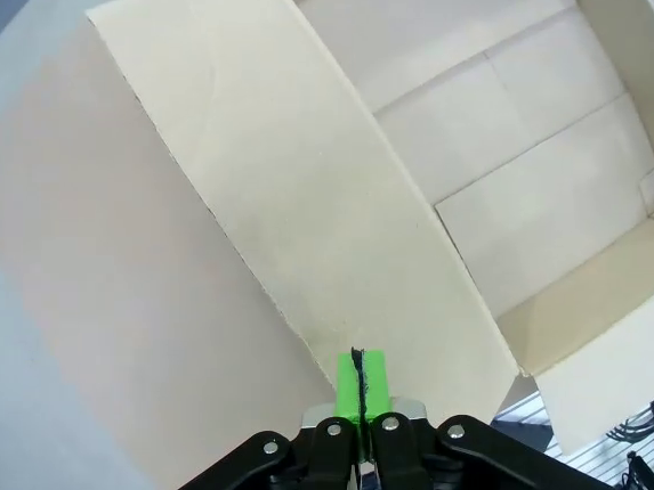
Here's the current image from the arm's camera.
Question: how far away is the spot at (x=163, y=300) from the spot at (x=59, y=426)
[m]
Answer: Around 0.300 metres.

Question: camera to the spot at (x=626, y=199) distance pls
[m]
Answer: Around 0.330 metres.

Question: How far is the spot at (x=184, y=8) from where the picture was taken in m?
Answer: Around 0.189 metres.

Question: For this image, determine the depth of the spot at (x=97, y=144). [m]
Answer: Around 0.374 metres.

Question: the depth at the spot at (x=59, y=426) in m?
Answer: Around 0.461 metres.

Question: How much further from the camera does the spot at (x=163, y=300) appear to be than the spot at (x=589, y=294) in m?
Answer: Around 0.098 metres.

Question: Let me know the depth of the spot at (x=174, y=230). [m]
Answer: Around 0.384 metres.

